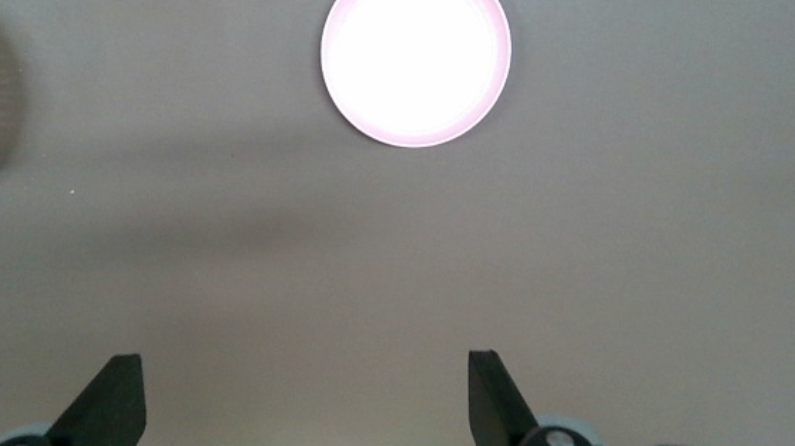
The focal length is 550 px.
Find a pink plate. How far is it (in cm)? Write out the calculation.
Position in the image: (416, 33)
Edge pixels: (321, 50), (510, 50)
Size in pixels = 510 - 321 = 189 px
Actual size ≈ 19.6 cm
Depth = focal length · actual size / size in pixels = 550 · 19.6 / 189 = 57.0 cm
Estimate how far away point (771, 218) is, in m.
0.619
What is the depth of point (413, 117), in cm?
59.4
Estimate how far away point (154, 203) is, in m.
0.628
